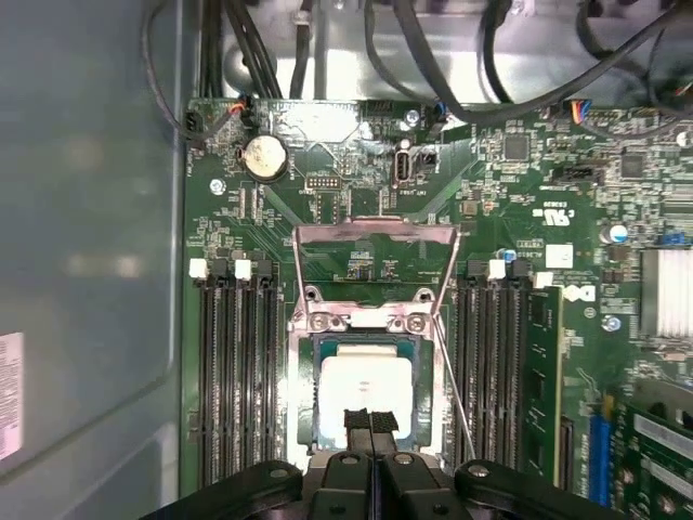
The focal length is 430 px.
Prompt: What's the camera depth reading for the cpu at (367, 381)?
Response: Roughly 8.0 in

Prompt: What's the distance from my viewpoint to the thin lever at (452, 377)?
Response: Roughly 8.2 in

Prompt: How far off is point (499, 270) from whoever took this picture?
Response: Roughly 7.6 in

